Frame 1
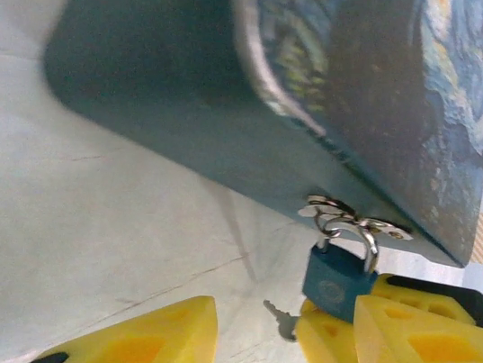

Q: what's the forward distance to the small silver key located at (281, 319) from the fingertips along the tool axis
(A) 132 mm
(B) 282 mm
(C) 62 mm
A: C
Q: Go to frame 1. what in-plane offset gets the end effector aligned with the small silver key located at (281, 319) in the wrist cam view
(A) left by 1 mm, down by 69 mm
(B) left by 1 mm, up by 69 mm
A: A
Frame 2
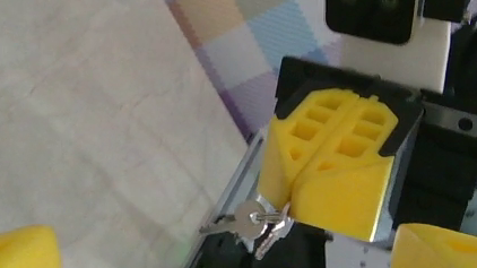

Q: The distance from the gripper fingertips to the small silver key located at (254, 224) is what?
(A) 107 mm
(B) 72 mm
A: B
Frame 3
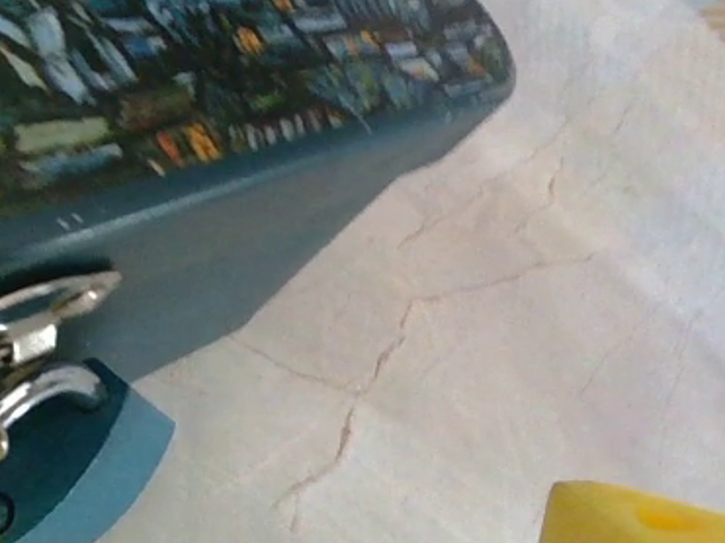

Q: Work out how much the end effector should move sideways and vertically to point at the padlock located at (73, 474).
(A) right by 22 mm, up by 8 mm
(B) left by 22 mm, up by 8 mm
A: B
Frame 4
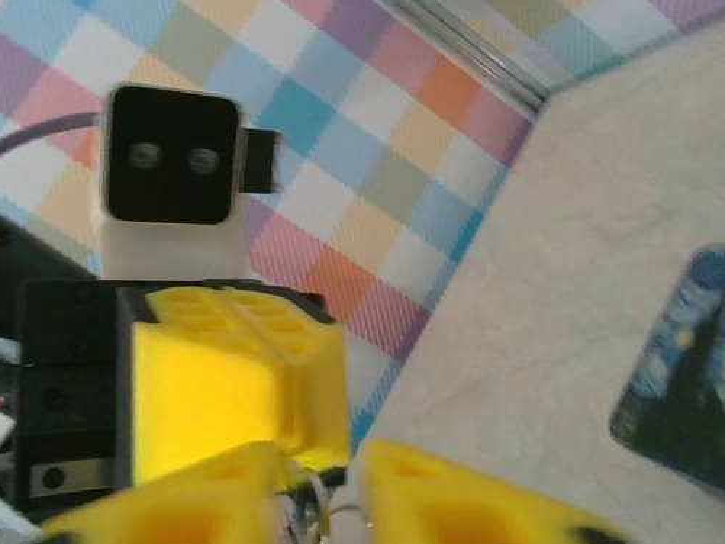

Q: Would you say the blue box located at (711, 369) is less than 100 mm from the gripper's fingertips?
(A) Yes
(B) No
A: B
